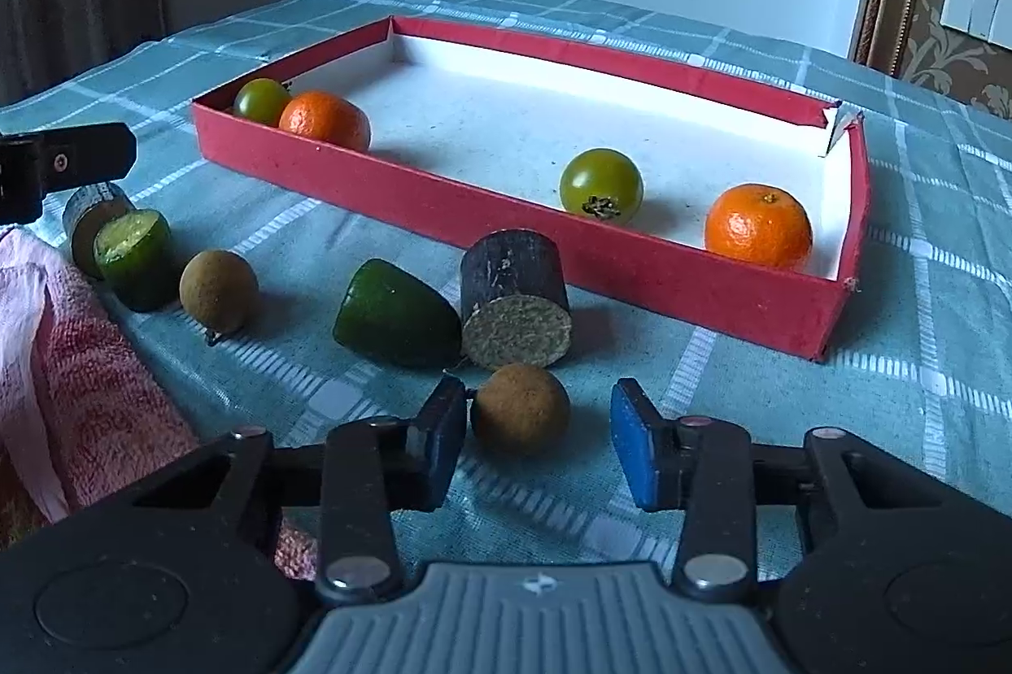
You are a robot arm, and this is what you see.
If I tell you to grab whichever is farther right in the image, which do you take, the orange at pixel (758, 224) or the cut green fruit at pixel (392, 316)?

The orange.

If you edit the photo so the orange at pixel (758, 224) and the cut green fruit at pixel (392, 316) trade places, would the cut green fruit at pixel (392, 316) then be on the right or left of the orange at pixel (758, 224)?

Right.

